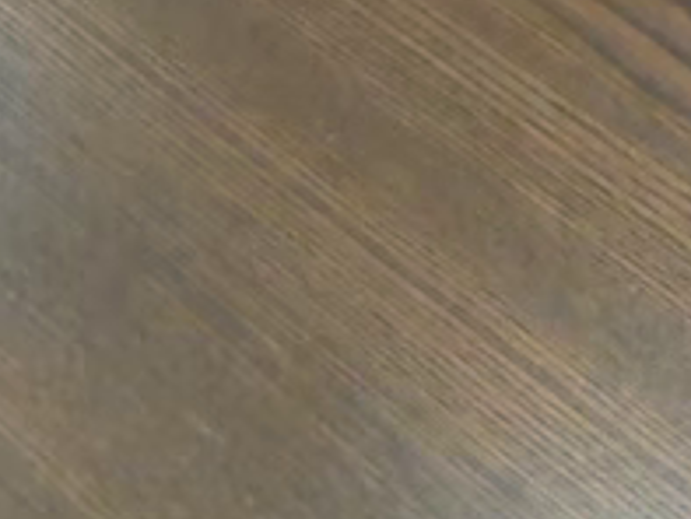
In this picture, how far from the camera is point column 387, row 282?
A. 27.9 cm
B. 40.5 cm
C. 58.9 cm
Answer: A
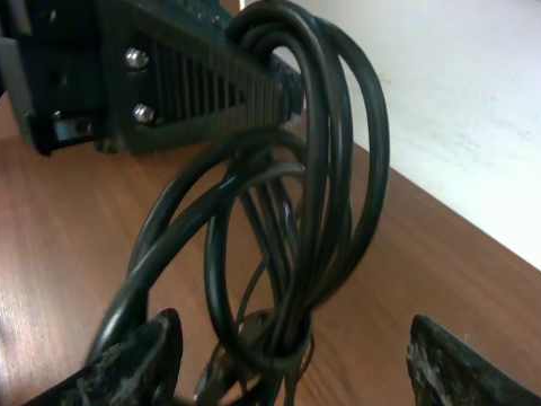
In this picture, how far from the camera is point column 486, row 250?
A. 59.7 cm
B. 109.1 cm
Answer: A
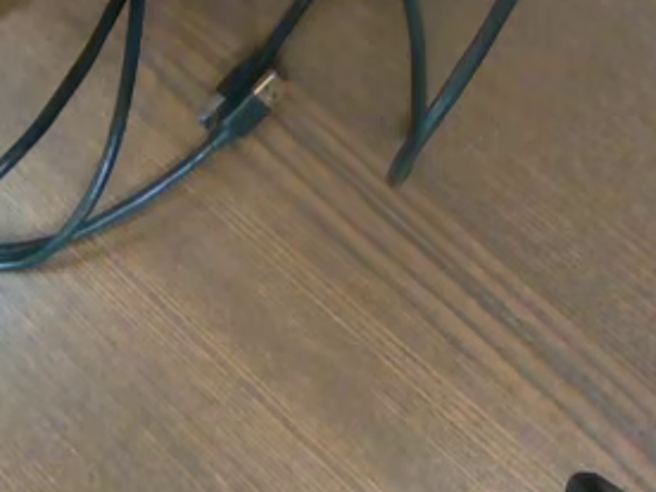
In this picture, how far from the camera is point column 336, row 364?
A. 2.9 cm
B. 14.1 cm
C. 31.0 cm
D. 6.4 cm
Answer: C
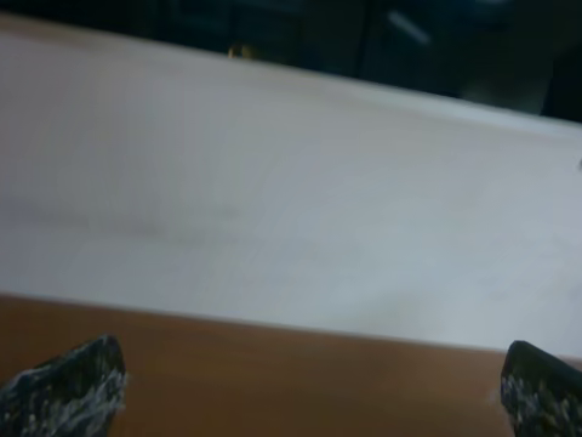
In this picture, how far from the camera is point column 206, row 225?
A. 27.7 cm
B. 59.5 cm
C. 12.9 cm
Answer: B
